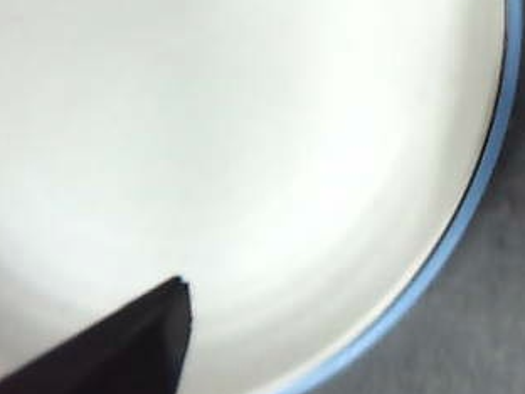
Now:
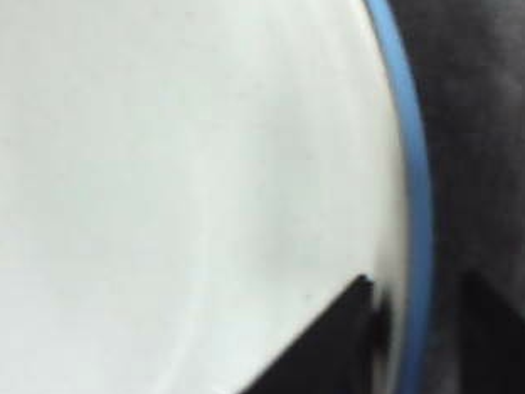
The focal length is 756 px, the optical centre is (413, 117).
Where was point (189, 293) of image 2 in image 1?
[341, 95]
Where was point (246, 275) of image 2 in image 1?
[383, 80]
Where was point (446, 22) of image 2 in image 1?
out of view
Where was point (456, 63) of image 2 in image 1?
out of view
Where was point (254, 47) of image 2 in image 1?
out of view
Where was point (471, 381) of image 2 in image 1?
on the gripper
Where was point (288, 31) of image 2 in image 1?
out of view
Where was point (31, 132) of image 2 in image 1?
out of view
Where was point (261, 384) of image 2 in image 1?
on the gripper
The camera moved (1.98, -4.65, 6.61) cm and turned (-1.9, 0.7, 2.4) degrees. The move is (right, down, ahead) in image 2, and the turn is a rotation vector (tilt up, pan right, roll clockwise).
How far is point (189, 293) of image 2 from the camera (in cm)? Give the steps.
In image 1: (341, 95)
Lens distortion: small
With the camera's turn undone = (341, 95) rotated by (1.9, -0.7, -2.4) degrees = (330, 73)
Shift in y = 73 - 293 = -220 px
Pixels from centre = 73 - 117 = -44 px
Depth = (focal length * move down - pixels from centre * move ahead) / shift = (756 * (-4.65) - (-44) * 6.61) / (-220) = (-3515.4 - (-290.84)) / (-220) = -3224.56 / (-220) = 14.7 cm
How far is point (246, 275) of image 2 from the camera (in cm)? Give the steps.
In image 1: (383, 80)
Lens distortion: small
With the camera's turn undone = (383, 80) rotated by (1.9, -0.7, -2.4) degrees = (372, 56)
Shift in y = 56 - 275 = -219 px
Pixels from centre = 56 - 117 = -61 px
Depth = (focal length * move down - pixels from centre * move ahead) / shift = (756 * (-4.65) - (-61) * 6.61) / (-219) = (-3515.4 - (-403.21)) / (-219) = -3112.19 / (-219) = 14.2 cm
